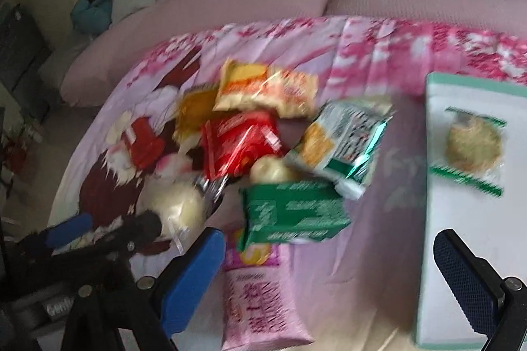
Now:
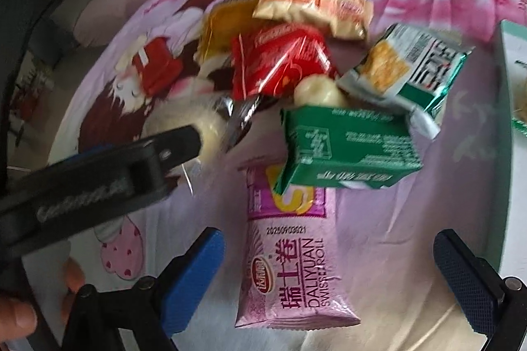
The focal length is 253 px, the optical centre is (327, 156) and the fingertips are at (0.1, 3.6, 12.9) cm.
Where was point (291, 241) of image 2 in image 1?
[253, 285]
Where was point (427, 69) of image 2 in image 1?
[349, 142]
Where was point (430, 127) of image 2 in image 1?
[353, 190]
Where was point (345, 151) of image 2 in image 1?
[286, 217]
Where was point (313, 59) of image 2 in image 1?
[262, 143]
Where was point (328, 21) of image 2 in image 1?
[275, 105]
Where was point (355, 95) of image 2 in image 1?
[295, 170]
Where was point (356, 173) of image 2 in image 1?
[297, 232]
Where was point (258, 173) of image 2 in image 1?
[229, 236]
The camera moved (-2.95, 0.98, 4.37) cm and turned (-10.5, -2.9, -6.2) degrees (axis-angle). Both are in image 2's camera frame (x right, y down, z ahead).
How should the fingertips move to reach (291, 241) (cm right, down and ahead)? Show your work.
Same point in image 1: (253, 285)
Lens distortion: too large to triangulate
Estimated depth ≈ 11.5 cm
Right of the camera ≈ -1.7 cm
Down from the camera ≈ 4.1 cm
Offset = (right, down, depth) − fingertips = (-1.7, 4.1, 11.5) − (0.1, 3.6, 12.9) = (-1.8, 0.5, -1.4) cm
Is that point where the fingertips would close? yes
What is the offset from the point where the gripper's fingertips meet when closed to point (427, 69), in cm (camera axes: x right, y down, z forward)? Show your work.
Same point in image 1: (349, 142)
Lens distortion: too large to triangulate
Estimated depth ≈ 13.1 cm
Right of the camera ≈ 5.8 cm
Down from the camera ≈ -5.0 cm
Offset = (right, down, depth) − fingertips = (5.8, -5.0, 13.1) − (0.1, 3.6, 12.9) = (5.7, -8.6, 0.2) cm
Is that point where the fingertips would close? no
